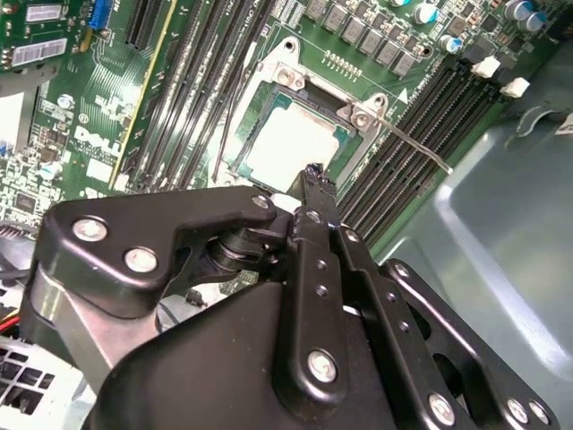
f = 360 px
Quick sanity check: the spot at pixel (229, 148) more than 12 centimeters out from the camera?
Yes.
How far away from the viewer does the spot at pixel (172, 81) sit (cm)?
Approximately 18.2 centimeters.
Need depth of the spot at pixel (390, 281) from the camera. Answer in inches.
4.1 inches from the camera.
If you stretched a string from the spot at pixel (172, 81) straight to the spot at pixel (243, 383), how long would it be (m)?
I'd say 0.164 meters.
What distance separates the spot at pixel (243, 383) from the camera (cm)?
6.1 centimeters from the camera.
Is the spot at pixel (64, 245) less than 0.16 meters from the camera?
Yes.
